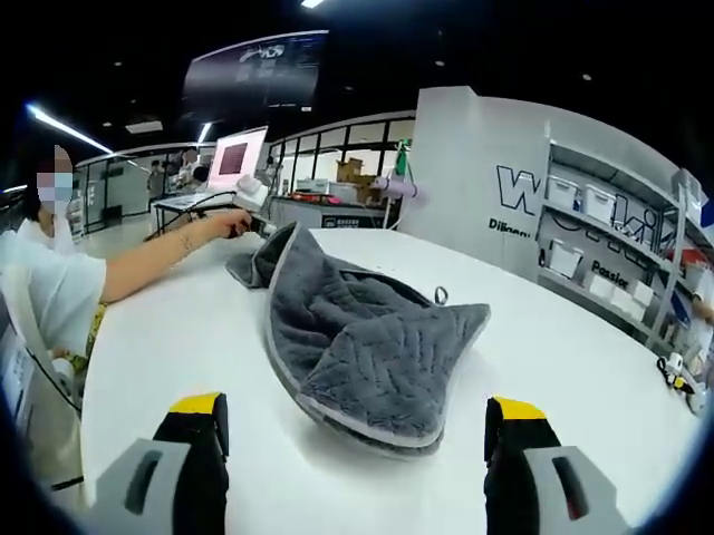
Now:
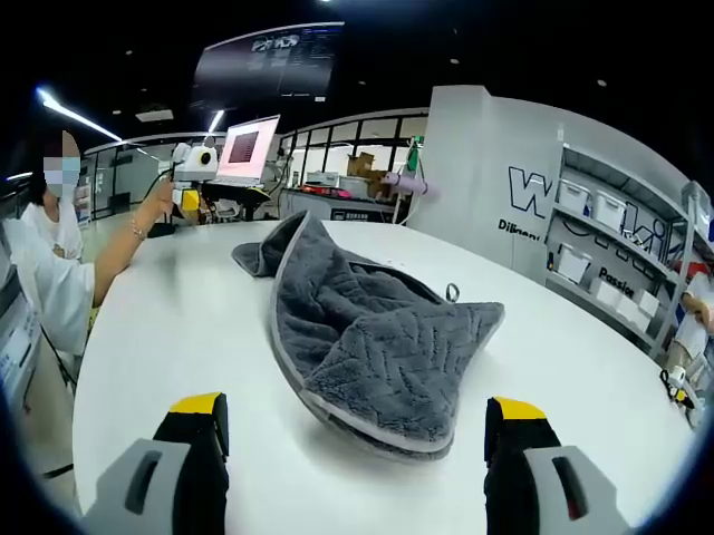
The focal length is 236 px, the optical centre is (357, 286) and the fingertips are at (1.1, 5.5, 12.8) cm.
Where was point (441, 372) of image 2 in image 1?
[428, 373]
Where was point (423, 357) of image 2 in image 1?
[410, 359]
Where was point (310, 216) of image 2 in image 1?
[300, 228]
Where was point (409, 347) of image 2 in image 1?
[396, 350]
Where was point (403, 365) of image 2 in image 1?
[391, 367]
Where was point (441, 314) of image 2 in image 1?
[426, 318]
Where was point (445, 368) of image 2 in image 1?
[432, 369]
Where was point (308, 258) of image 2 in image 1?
[299, 268]
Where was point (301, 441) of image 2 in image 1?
[299, 443]
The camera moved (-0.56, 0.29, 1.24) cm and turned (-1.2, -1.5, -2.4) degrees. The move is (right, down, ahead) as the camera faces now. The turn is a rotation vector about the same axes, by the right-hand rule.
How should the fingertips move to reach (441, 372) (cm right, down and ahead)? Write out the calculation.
In image 1: (428, 373)
Lens distortion: too large to triangulate
Depth: about 17.6 cm
Right of the camera: about 6.8 cm
Down from the camera: about 7.0 cm
Offset = (right, down, depth) - fingertips = (6.8, 7.0, 17.6) - (1.1, 5.5, 12.8) = (5.7, 1.5, 4.8) cm
Between the fingers? no
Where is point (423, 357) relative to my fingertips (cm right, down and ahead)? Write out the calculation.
In image 1: (410, 359)
Lens distortion: too large to triangulate
Depth: about 17.5 cm
Right of the camera: about 5.2 cm
Down from the camera: about 5.6 cm
Offset = (right, down, depth) - fingertips = (5.2, 5.6, 17.5) - (1.1, 5.5, 12.8) = (4.1, 0.1, 4.7) cm
Between the fingers? no
